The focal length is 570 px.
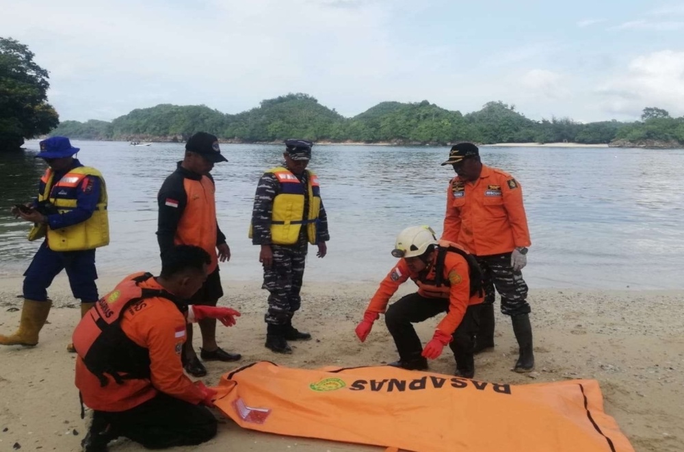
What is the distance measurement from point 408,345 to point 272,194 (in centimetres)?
174

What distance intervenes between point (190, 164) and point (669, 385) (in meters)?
4.10

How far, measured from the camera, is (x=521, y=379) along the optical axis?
459cm

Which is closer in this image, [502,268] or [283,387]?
[283,387]

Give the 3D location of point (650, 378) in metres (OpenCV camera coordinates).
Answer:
(2.47, 1.22, 4.56)

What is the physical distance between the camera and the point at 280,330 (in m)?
5.25

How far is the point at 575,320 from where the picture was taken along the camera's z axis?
627cm

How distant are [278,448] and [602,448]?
184 centimetres

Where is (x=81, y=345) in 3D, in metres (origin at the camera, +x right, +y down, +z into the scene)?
(-1.48, 0.68, 3.22)

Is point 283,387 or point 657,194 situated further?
point 657,194

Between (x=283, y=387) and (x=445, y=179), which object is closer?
(x=283, y=387)

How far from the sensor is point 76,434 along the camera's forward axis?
3561 mm

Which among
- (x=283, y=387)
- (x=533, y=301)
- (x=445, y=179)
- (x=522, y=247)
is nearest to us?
(x=283, y=387)

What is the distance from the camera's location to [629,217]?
1688 centimetres

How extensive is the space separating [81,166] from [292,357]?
97.8 inches

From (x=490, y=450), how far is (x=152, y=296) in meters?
2.08

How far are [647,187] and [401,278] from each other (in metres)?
27.1

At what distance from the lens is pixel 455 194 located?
5.01 m

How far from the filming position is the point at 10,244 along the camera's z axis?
11.1 meters

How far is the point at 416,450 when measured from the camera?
3.25 m

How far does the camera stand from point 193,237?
4.53 metres

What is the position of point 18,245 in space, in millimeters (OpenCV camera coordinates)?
(-6249, 376, 10969)

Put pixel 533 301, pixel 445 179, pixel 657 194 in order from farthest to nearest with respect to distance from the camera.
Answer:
pixel 445 179 → pixel 657 194 → pixel 533 301
